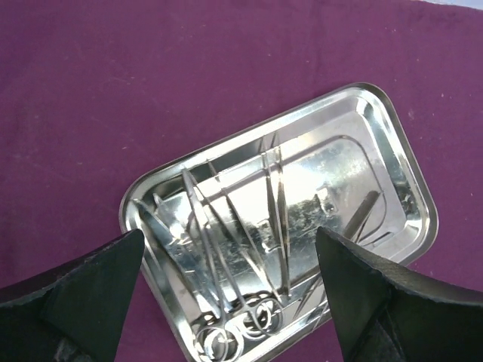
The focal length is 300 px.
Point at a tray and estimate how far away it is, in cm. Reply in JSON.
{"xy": [229, 215], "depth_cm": 22.7}
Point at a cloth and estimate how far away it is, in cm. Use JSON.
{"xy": [118, 87], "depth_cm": 21.3}
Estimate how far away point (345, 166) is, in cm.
25.6
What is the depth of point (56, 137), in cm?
20.1
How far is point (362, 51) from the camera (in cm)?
26.9
